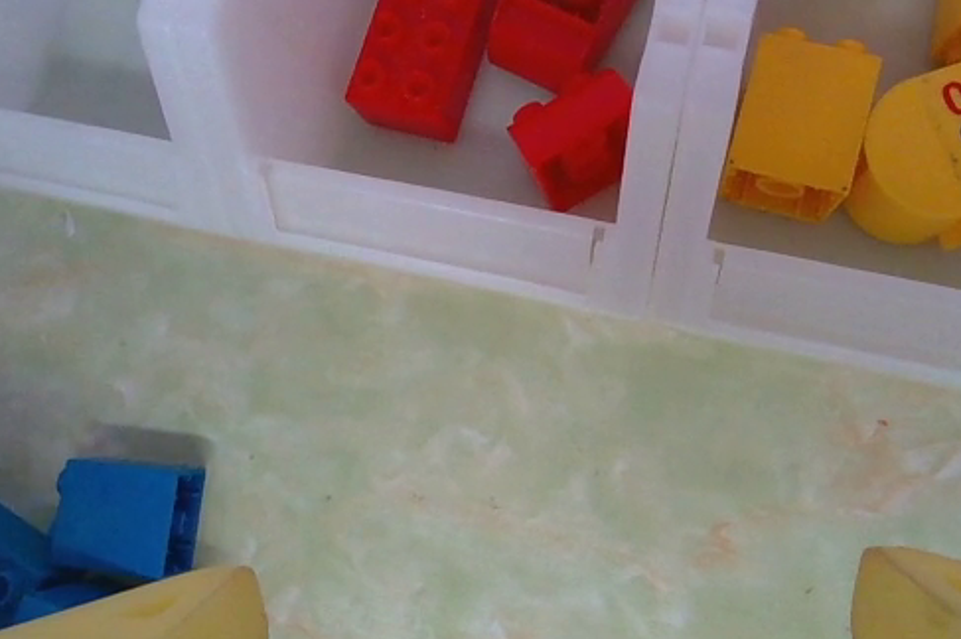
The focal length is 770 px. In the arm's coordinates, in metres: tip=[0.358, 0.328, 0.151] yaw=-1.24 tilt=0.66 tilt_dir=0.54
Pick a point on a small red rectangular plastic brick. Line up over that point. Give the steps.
Small red rectangular plastic brick: pixel (421, 56)
Where the gripper would land: (631, 513)
Offset right in the picture ≈ -0.053 m
Offset up in the picture ≈ 0.135 m
Picture right, in the arm's axes = (cos(yaw), sin(yaw)) = (cos(-1.24), sin(-1.24)) = (0.325, -0.946)
Picture up, in the arm's axes = (-sin(yaw), cos(yaw)) = (0.946, 0.325)
Move = offset right * picture right + offset up * picture up = -0.053 * (0.325, -0.946) + 0.135 * (0.946, 0.325) = (0.110, 0.094) m
Target = tip + move = (0.358, 0.328) + (0.110, 0.094) = (0.468, 0.422) m
Length of the move = sqrt(0.110^2 + 0.094^2) = 0.145 m
Lined up before the move (within 0.02 m)? 0.145 >= 0.02, so no
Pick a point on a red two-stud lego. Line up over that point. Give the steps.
Red two-stud lego: pixel (569, 139)
Where the gripper would land: (631, 513)
Offset right in the picture ≈ -0.007 m
Offset up in the picture ≈ 0.096 m
Picture right, in the arm's axes = (cos(yaw), sin(yaw)) = (cos(-1.24), sin(-1.24)) = (0.325, -0.946)
Picture up, in the arm's axes = (-sin(yaw), cos(yaw)) = (0.946, 0.325)
Move = offset right * picture right + offset up * picture up = -0.007 * (0.325, -0.946) + 0.096 * (0.946, 0.325) = (0.089, 0.038) m
Target = tip + move = (0.358, 0.328) + (0.089, 0.038) = (0.447, 0.366) m
Length of the move = sqrt(0.089^2 + 0.038^2) = 0.097 m
Lined up before the move (within 0.02 m)? 0.097 >= 0.02, so no
